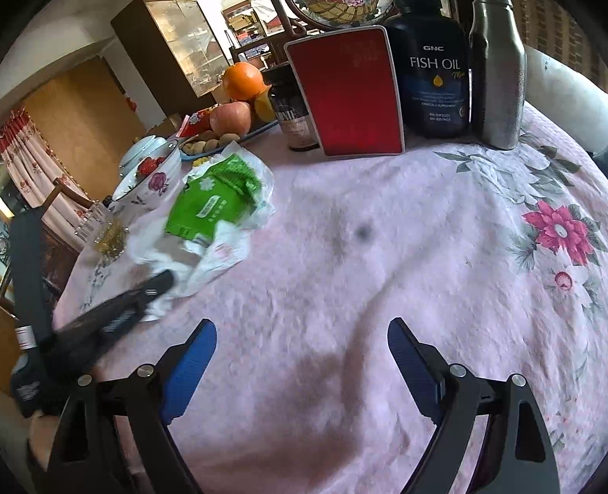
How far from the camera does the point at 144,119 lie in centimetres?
181.5

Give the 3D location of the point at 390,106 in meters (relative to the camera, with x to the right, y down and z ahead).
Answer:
(0.084, -0.138, 0.194)

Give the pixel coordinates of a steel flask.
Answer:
[496,69]

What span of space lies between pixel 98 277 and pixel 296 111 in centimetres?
39.9

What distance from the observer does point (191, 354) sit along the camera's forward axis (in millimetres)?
84

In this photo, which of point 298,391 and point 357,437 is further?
point 298,391

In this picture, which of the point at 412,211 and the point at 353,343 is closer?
the point at 353,343

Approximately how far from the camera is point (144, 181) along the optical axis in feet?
0.937

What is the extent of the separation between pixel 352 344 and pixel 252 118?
1.277ft

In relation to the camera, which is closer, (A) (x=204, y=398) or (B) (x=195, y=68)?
(A) (x=204, y=398)

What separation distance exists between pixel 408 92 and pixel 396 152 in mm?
74

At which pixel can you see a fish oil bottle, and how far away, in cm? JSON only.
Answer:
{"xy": [434, 69], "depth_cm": 16.6}

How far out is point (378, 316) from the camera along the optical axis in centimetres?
14.1

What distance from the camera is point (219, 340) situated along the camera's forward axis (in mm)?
165

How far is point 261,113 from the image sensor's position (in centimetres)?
36.1

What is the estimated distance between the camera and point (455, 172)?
0.620 ft

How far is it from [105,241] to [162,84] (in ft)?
7.349

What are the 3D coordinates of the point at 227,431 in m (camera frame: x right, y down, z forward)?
(-0.051, 0.123, 0.120)

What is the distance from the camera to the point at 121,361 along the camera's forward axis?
0.178 meters
